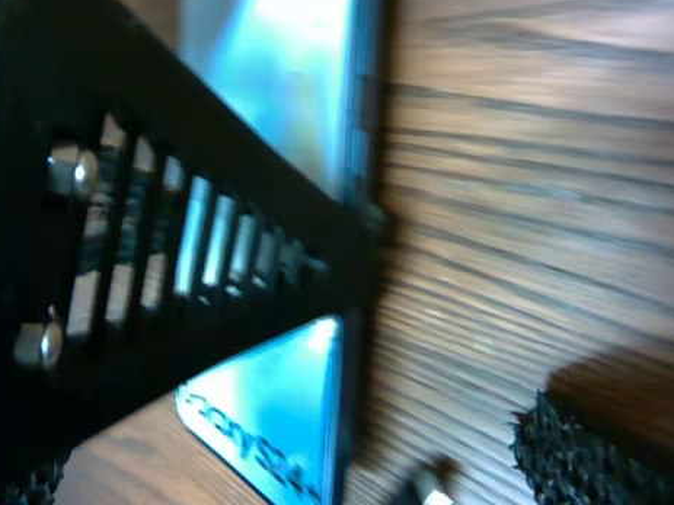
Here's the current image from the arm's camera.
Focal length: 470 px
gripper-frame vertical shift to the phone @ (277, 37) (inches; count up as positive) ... 2.7
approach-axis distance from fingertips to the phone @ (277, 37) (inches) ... 2.9
